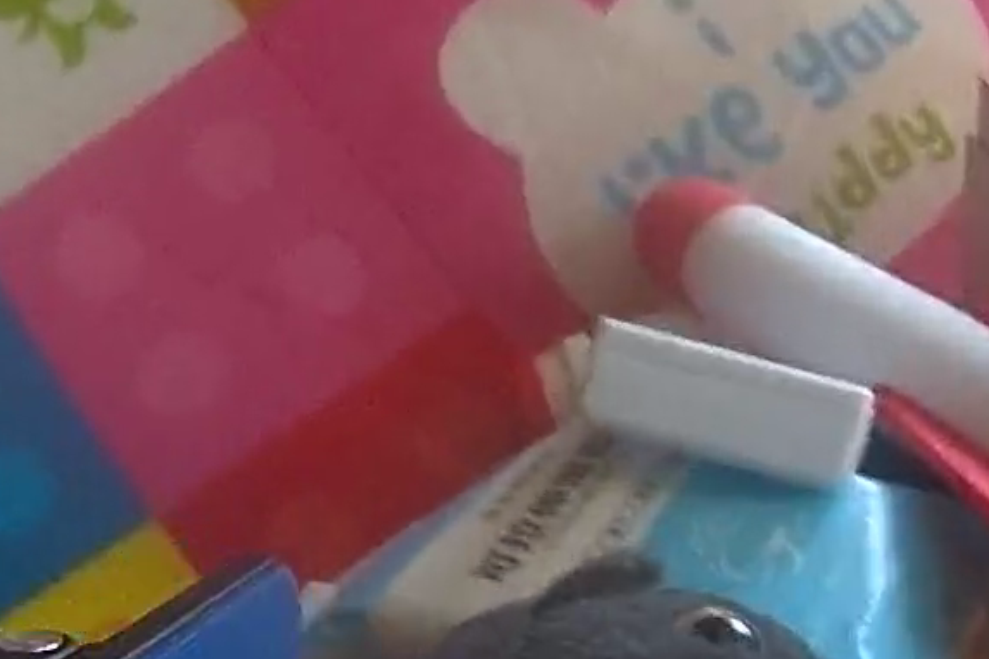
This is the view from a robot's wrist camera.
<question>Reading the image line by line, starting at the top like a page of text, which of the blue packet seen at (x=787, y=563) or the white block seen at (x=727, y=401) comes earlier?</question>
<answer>The white block.</answer>
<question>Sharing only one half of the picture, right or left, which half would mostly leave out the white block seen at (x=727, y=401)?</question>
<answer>Left.</answer>
